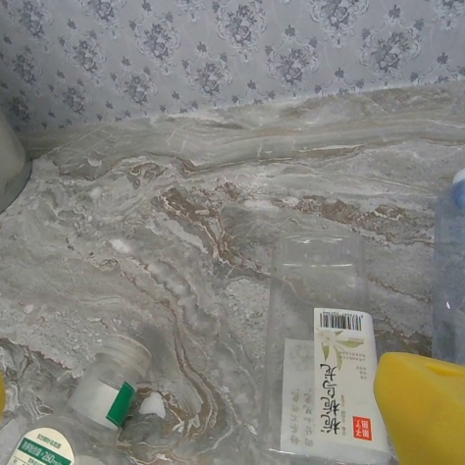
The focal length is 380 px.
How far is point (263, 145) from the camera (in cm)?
46.6
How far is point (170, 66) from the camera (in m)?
0.545
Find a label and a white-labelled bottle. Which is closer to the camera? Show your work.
Label: at (347, 418), depth ≈ 20.9 cm
White-labelled bottle: at (103, 390), depth ≈ 26.6 cm
Compare the depths: 20.9 < 26.6
Closer: label
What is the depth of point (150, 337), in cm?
33.3
